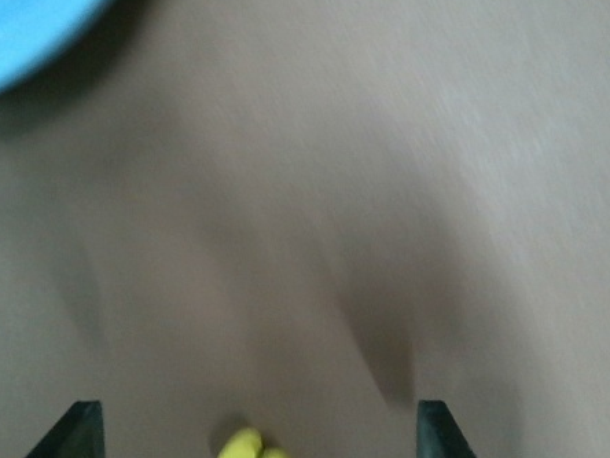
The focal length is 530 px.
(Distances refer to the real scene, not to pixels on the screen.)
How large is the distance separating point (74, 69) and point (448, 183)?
122 mm

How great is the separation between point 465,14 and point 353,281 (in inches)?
3.24

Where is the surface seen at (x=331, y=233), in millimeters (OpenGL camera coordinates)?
(8, -1, -160)

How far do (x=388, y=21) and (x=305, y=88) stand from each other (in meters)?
0.030

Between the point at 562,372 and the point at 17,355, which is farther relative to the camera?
the point at 17,355

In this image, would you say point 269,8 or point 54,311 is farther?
point 54,311

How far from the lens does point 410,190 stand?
15.5 centimetres

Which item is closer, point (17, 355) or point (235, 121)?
point (235, 121)

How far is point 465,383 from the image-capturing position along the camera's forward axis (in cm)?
15.8

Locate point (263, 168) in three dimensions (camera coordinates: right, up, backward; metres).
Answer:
(-0.013, 0.018, -0.161)

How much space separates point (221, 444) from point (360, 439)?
45 mm

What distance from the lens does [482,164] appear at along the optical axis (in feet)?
0.493

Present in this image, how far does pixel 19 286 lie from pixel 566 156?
17.8cm

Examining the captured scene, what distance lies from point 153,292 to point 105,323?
2.1 cm

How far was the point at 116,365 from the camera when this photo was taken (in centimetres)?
17.7

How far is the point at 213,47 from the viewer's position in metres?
0.159

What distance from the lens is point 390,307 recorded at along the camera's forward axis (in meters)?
0.159

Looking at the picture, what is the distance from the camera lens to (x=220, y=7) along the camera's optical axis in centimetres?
15.8

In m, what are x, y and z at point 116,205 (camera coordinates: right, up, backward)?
(-0.061, 0.008, -0.171)

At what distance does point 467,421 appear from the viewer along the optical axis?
0.159m

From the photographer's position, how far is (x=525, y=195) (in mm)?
149
